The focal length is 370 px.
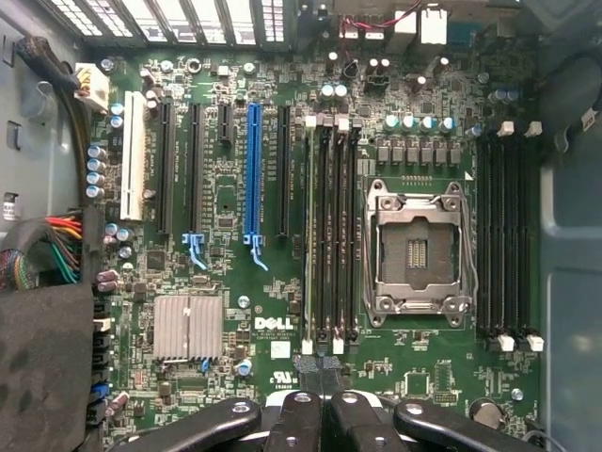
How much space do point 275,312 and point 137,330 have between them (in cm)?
9.7

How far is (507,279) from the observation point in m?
0.266

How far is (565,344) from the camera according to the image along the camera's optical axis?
0.810 ft

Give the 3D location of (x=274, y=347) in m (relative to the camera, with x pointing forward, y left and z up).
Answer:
(0.261, 0.018, -0.082)

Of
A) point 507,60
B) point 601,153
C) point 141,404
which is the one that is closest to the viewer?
point 601,153

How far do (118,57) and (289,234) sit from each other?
178 mm

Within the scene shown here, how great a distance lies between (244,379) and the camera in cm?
26.0

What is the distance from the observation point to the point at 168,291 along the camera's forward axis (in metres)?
0.261

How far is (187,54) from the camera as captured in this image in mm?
268

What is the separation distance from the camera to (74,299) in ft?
0.705

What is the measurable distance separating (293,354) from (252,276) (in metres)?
0.063

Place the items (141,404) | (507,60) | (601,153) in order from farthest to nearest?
1. (507,60)
2. (141,404)
3. (601,153)

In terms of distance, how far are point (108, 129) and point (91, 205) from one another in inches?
2.20

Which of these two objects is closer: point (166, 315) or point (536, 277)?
point (166, 315)

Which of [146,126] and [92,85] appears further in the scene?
[146,126]

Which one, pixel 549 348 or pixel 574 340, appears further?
pixel 549 348

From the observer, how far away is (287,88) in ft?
0.884

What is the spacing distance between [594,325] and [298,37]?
272 mm

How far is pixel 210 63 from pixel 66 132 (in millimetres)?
110

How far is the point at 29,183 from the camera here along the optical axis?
0.214m

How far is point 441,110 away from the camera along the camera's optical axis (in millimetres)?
273

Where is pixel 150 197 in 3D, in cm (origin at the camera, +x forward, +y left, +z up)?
(25.3, 10.3, 2.3)

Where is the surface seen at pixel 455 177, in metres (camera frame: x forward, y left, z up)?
(0.271, -0.114, 0.039)
